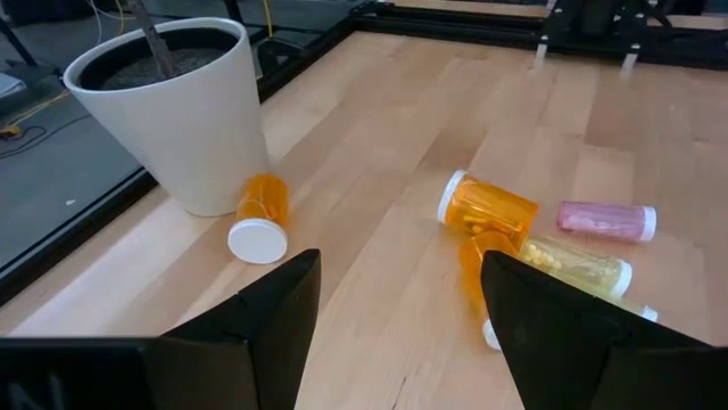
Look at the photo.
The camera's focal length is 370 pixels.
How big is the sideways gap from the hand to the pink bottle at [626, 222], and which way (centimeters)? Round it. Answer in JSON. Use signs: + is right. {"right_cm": 19}
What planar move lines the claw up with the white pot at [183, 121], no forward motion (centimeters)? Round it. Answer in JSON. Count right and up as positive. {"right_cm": -14, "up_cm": 2}
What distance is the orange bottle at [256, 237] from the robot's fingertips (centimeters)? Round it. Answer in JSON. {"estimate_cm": 20}
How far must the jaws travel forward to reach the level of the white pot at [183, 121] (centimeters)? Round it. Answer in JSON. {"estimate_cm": 17}
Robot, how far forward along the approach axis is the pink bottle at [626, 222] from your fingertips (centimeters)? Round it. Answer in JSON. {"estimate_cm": 16}
